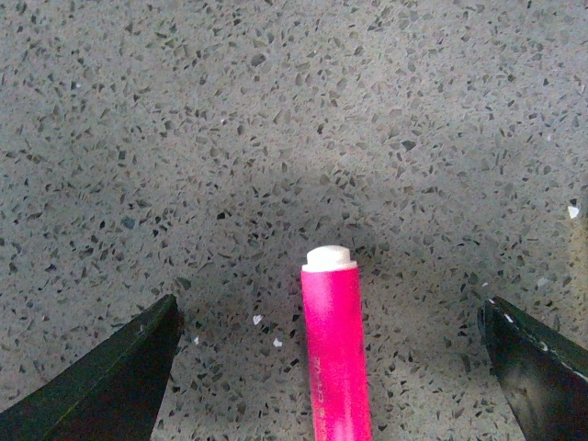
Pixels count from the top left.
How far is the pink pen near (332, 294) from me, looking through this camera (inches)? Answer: about 3.7 inches
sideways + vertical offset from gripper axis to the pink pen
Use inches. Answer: 0.1 inches right and 0.3 inches up
